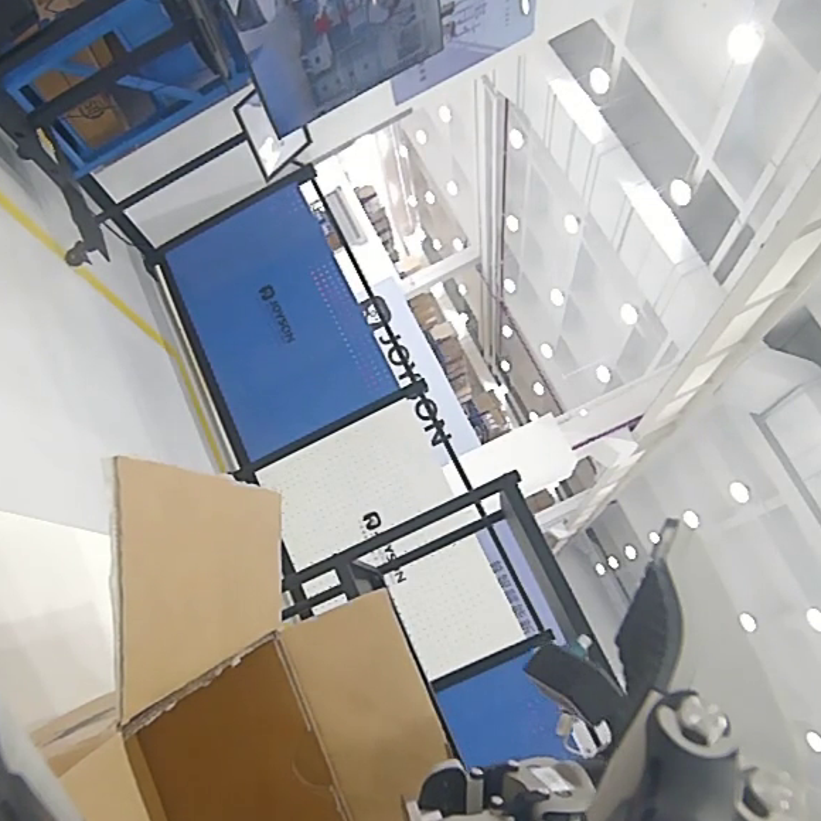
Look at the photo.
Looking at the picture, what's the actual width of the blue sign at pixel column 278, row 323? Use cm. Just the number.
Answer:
86.5
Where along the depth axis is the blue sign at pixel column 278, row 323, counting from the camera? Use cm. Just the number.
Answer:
365.0
